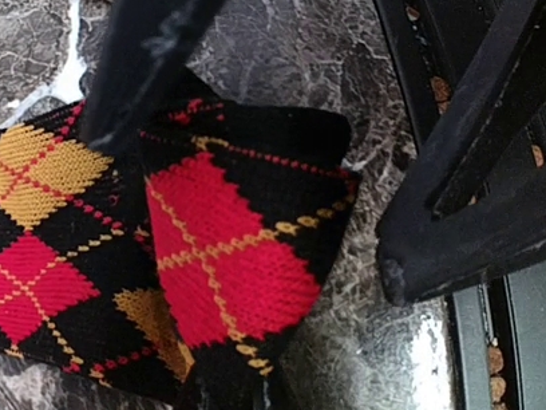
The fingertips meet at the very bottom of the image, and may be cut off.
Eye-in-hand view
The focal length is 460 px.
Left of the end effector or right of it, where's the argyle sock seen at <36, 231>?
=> left
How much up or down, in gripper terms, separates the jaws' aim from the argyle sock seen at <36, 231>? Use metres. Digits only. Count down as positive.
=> -0.009
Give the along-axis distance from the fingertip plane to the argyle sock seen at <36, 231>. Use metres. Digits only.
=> 0.051
